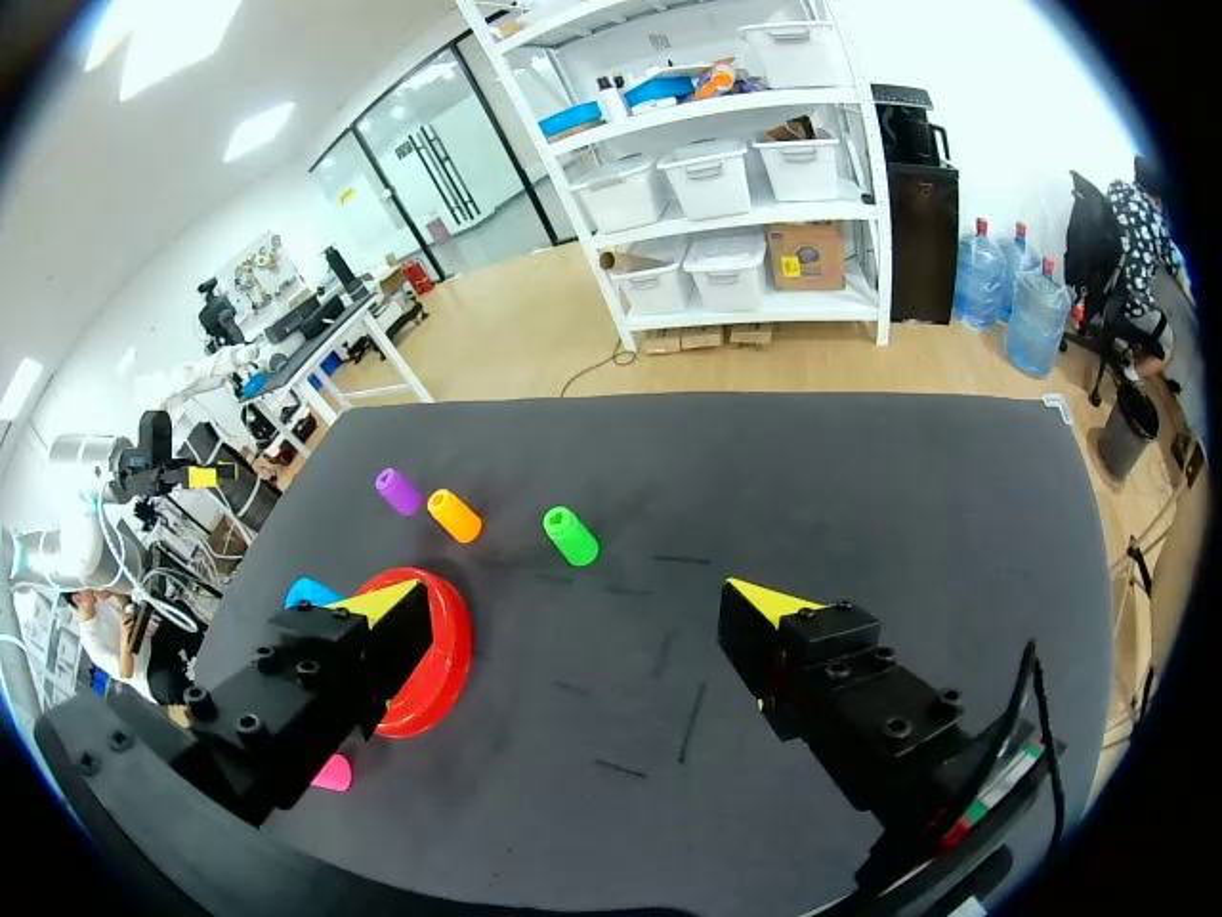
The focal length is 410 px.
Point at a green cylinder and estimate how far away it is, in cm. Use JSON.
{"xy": [566, 530], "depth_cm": 29.3}
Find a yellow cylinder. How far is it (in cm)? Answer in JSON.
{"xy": [455, 516], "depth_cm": 36.8}
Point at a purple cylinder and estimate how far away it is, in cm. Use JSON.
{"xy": [392, 486], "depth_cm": 42.0}
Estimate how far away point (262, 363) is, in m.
1.54
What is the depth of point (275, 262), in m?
3.06
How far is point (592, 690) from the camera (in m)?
0.25
